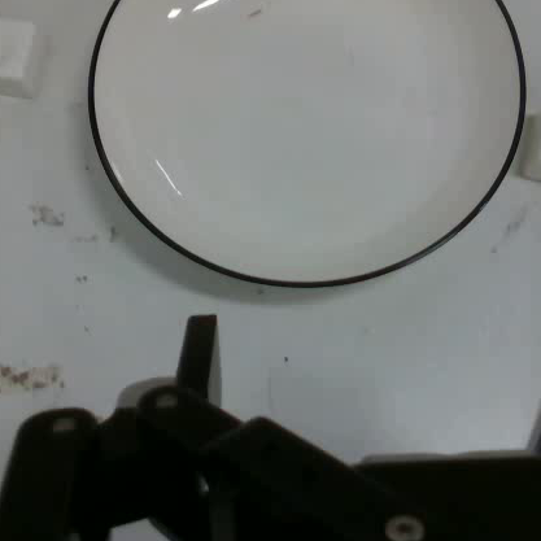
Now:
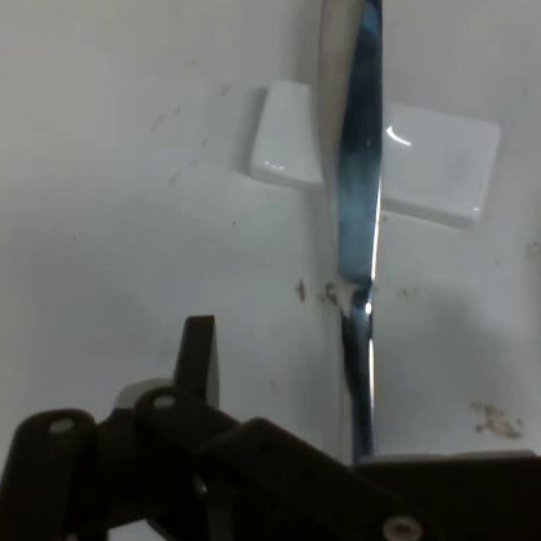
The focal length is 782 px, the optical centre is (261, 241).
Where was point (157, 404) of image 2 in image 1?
on the gripper
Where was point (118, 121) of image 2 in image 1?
out of view
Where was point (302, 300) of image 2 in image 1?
out of view
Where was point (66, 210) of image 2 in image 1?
out of view
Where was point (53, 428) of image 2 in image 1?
on the gripper
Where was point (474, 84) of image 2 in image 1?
[35, 10]
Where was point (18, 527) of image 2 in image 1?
on the gripper
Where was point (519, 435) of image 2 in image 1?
[63, 222]
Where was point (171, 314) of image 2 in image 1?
out of view
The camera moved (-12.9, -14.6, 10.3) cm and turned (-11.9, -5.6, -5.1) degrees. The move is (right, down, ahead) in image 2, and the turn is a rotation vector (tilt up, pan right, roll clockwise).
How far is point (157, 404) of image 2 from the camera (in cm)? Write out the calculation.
In image 1: it moves with the camera, so can't triangulate
Depth by eye ≈ 13.3 cm
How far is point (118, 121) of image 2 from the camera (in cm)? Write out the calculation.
In image 1: out of view, so can't triangulate
Depth by eye ≈ 27.1 cm
